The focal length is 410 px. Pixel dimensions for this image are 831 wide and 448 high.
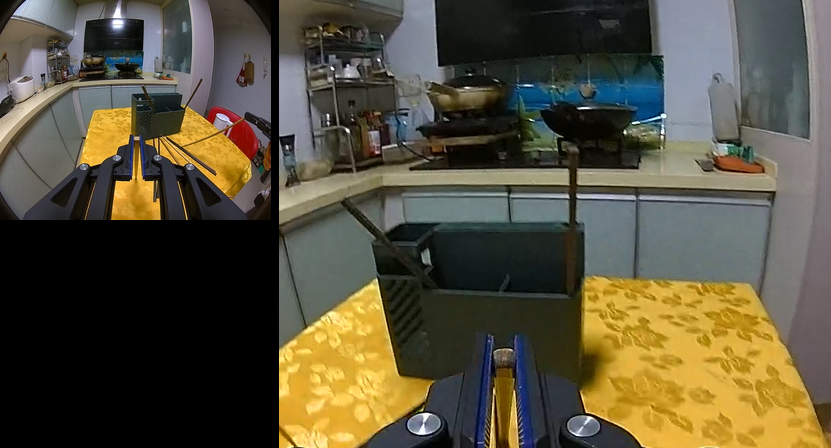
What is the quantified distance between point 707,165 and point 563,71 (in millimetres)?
741

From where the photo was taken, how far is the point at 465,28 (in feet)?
4.861

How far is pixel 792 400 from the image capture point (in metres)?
0.356

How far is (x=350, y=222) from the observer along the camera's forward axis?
44.03 inches

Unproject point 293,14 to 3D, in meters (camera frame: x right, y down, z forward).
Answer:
(-0.954, -0.818, 1.180)

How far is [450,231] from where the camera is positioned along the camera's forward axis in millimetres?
414

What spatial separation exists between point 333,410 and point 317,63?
4.661ft

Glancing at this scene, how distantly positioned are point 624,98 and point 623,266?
0.739 meters

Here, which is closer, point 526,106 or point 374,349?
point 374,349

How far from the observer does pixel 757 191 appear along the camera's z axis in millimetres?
1022

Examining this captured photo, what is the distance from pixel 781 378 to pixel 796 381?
1.9 centimetres

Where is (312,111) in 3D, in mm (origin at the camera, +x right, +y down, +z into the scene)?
(-928, -457, 1365)

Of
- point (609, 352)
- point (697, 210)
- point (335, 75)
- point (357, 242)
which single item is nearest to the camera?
point (609, 352)

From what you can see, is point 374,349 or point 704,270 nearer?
point 374,349

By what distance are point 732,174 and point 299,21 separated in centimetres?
159.2

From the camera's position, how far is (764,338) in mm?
477

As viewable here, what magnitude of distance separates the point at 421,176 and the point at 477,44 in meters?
0.634

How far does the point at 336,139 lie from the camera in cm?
137.8

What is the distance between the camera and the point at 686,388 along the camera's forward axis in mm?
399

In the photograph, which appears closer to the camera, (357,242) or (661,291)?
(661,291)

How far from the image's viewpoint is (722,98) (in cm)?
138.5

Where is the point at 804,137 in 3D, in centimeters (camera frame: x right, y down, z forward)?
(57.7, -20.3, 81.1)

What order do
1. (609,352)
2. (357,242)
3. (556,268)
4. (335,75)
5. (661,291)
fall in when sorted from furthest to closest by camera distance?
1. (335,75)
2. (357,242)
3. (661,291)
4. (609,352)
5. (556,268)
